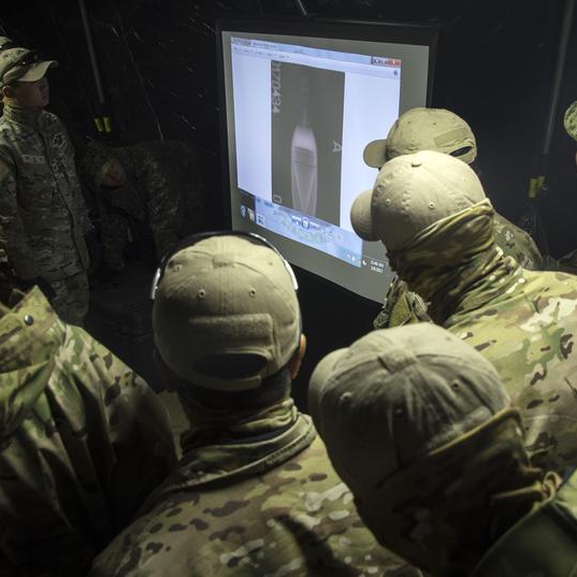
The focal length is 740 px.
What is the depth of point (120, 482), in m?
1.157
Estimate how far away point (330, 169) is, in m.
1.995
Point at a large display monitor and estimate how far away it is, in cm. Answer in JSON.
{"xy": [314, 131], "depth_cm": 200.7}
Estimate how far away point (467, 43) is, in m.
2.031
